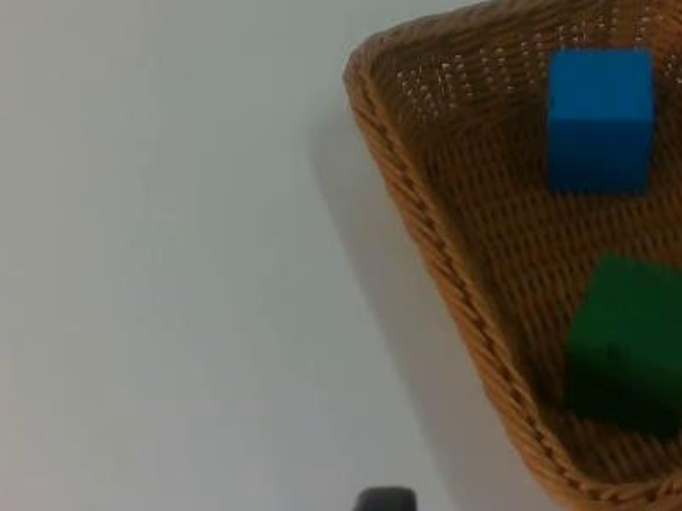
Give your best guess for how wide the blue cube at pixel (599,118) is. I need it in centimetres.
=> Roughly 4.9 centimetres
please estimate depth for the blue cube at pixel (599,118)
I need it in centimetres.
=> Roughly 49.0 centimetres
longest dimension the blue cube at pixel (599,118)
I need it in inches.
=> Roughly 2.7 inches
